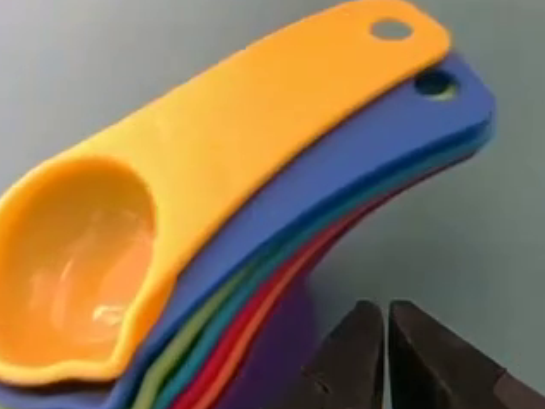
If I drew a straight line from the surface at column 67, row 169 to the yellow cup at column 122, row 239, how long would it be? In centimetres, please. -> Roughly 2 cm in a straight line.
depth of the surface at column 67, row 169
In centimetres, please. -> 13 cm from the camera.
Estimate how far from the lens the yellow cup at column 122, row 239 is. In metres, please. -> 0.13 m.
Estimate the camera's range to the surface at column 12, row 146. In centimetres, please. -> I'd estimate 25 cm.
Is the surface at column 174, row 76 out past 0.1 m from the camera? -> Yes.
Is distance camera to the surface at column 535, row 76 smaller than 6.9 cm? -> No.
